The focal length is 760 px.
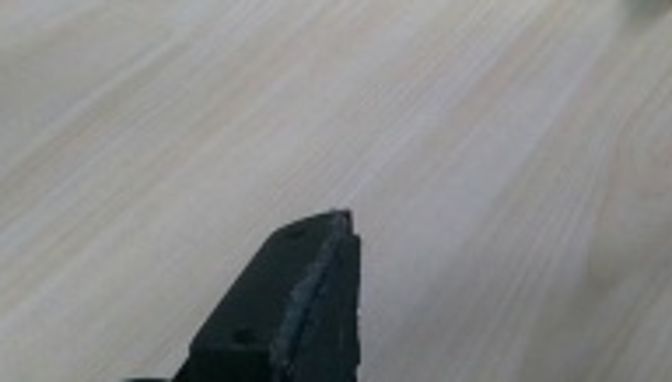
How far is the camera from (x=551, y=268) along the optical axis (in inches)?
7.69

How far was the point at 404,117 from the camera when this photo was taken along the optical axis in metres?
0.235

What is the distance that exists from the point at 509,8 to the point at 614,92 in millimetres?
53

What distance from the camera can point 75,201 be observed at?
222 millimetres

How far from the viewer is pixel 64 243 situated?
21.2 cm

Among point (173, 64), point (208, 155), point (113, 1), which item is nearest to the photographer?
point (208, 155)

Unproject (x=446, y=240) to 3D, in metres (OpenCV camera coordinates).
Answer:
(0.030, 0.013, 0.204)

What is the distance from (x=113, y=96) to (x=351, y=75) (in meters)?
0.072

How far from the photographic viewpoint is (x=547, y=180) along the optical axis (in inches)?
8.49

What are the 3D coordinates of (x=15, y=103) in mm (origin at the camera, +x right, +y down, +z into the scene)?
(-93, -26, 249)

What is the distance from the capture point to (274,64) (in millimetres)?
254

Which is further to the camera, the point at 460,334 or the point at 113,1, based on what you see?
the point at 113,1

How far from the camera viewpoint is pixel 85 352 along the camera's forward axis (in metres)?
0.191

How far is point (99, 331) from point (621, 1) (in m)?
0.205

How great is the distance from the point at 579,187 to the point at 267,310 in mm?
154

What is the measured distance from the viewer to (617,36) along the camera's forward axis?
0.257 meters

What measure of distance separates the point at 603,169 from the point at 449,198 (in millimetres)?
48

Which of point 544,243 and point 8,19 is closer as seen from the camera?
point 544,243

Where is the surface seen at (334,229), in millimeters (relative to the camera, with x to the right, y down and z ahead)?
(0, 5, 99)

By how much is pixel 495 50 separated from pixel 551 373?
0.120 meters

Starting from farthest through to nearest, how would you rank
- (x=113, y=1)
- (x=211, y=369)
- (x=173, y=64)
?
(x=113, y=1), (x=173, y=64), (x=211, y=369)

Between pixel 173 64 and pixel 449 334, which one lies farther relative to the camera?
pixel 173 64

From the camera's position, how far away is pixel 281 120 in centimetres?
23.8
